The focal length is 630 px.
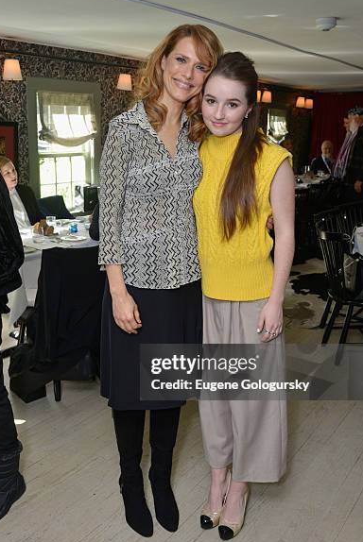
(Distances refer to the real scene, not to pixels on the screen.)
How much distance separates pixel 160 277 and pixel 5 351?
7.88 feet

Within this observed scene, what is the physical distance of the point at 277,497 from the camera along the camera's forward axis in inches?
99.6

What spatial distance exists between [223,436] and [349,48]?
611 centimetres

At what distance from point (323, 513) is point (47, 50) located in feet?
21.1

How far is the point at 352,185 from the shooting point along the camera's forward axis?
26.0 feet

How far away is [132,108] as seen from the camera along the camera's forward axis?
6.50ft

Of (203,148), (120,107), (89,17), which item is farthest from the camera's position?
(120,107)

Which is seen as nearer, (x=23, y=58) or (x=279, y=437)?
(x=279, y=437)

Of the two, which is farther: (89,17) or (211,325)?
(89,17)

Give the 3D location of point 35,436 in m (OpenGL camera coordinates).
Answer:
(-0.70, -0.80, -3.01)

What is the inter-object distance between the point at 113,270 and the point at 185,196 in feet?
1.07

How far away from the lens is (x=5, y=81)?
270 inches

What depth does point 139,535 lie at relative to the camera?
2.27 m

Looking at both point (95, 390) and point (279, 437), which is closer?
point (279, 437)

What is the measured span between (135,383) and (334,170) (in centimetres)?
844

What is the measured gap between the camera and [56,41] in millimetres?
6895

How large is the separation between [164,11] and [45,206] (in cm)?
278

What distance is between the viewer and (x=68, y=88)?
7.74 metres

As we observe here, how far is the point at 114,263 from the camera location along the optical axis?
1.96 m

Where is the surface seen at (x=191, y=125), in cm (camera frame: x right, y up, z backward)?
(3, 47, -204)

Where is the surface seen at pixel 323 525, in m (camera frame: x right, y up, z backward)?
(0.53, -0.96, -2.35)

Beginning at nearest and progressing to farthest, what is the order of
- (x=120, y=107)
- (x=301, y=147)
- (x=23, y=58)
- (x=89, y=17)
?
(x=89, y=17) < (x=23, y=58) < (x=120, y=107) < (x=301, y=147)

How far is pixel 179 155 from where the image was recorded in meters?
1.99
